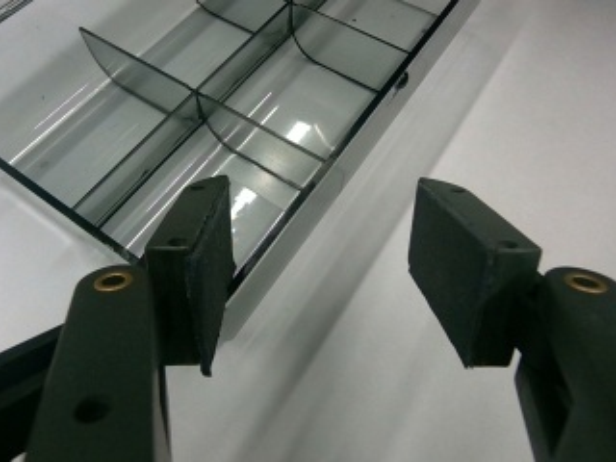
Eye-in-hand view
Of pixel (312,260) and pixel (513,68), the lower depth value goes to pixel (312,260).
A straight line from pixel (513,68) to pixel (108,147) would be 17.9 cm long.
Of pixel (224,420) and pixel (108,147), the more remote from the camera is pixel (108,147).
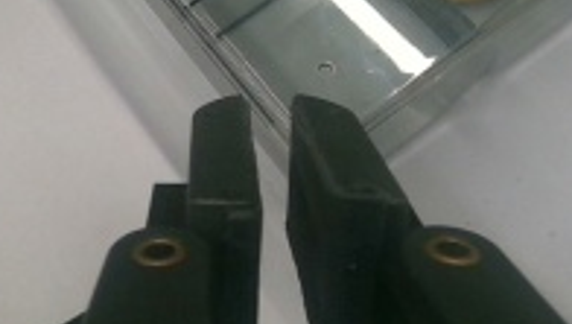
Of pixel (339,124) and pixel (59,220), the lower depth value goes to pixel (339,124).
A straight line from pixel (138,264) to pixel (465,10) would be 15.3 cm long.
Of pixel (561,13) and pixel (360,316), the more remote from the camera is pixel (561,13).
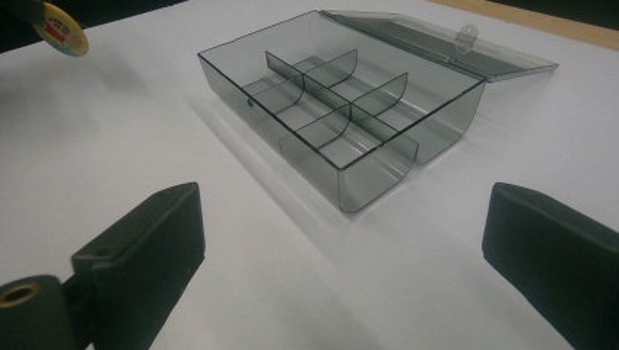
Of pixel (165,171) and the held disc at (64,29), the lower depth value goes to pixel (165,171).
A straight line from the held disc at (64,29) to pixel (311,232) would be 27.2 cm long.
